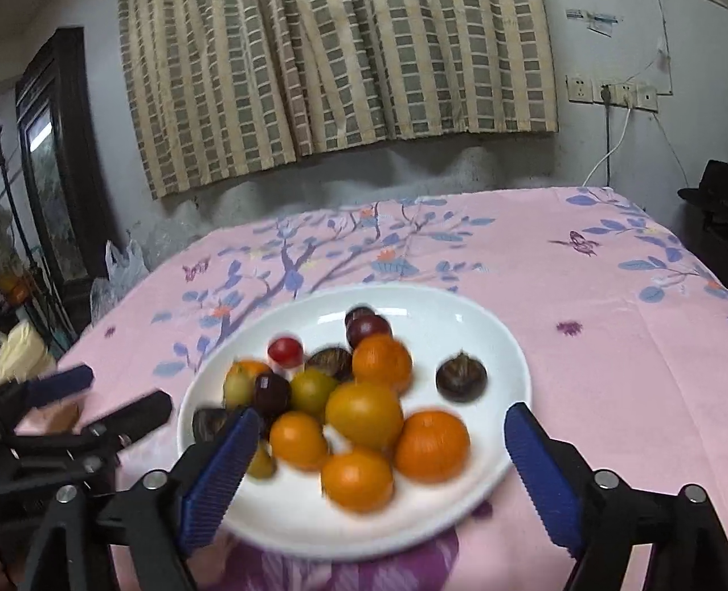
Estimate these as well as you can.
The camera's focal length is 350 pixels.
Prompt: Depth of the spot at pixel (441, 381) from the viewer? Roughly is fine.
Response: Somewhere near 9 inches.

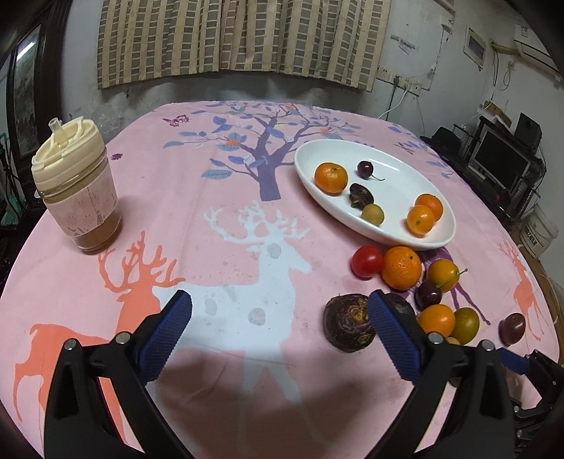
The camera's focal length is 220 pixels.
Prompt: Depth of the spot at pixel (104, 252) from the viewer? Roughly is fine.
Response: Somewhere near 7 inches.

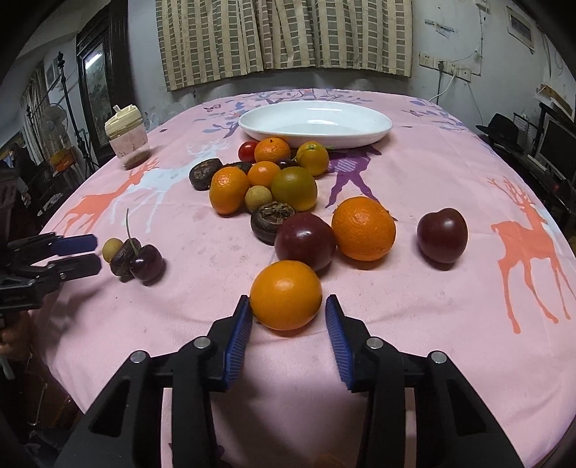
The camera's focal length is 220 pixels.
Prompt: Depth of the spot at pixel (328, 120) from the viewer? Roughly is fine.
Response: Somewhere near 15 inches.

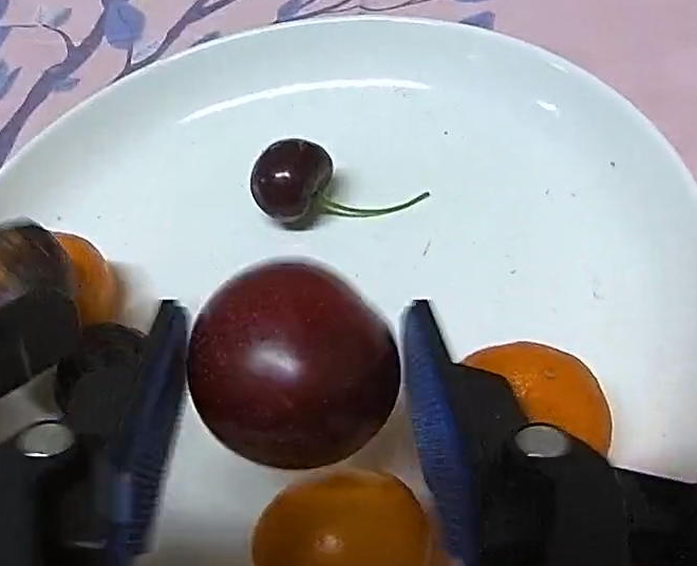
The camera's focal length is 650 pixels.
Prompt: Depth of the spot at pixel (32, 27) from the viewer? Roughly is fine.
Response: Somewhere near 14 inches.

